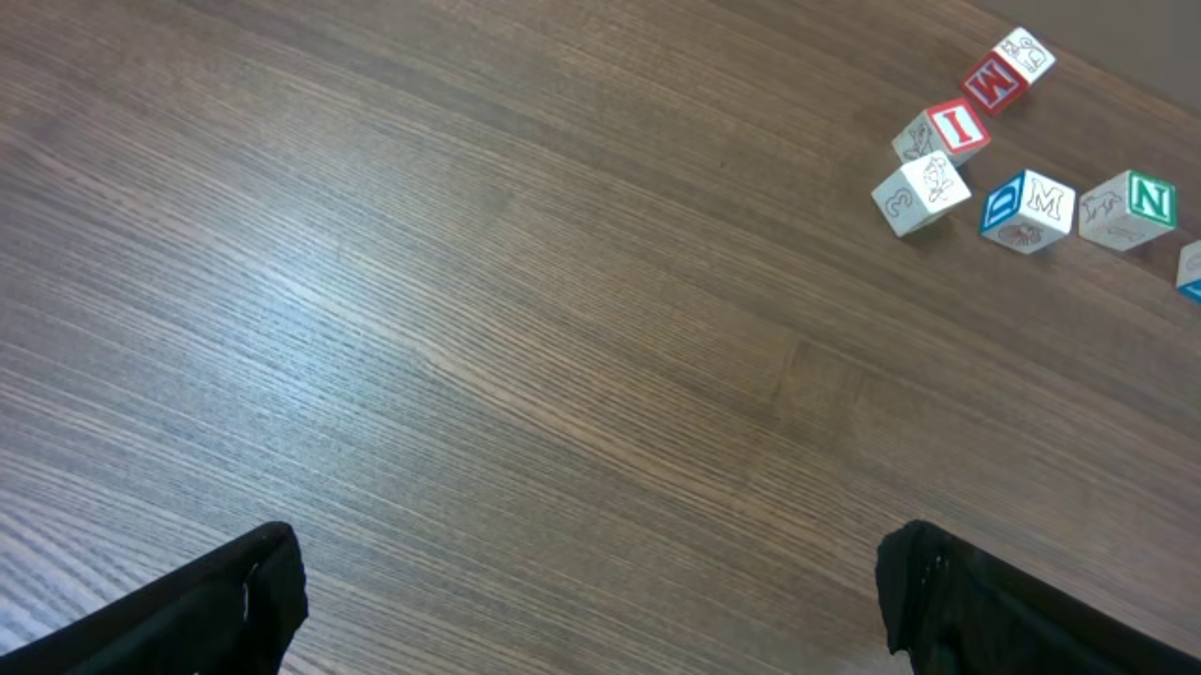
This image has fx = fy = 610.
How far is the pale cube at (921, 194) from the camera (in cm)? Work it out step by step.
Physical size ≈ 3.3 cm
Endpoints: (902, 165), (937, 219)
Apparent size = √((937 − 902)² + (219 − 165)²) = 64 px
Distance = focal length × physical size / apparent size = 610 × 3.3 / 64 = 31.5 cm
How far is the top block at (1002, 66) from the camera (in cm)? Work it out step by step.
Physical size ≈ 2.9 cm
Endpoints: (989, 53), (1025, 89)
Apparent size = √((1025 − 989)² + (89 − 53)²) = 51 px
Distance = focal length × physical size / apparent size = 610 × 2.9 / 51 = 34.7 cm
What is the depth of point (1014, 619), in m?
0.07
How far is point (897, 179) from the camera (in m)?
0.32
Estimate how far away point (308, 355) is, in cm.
26.6
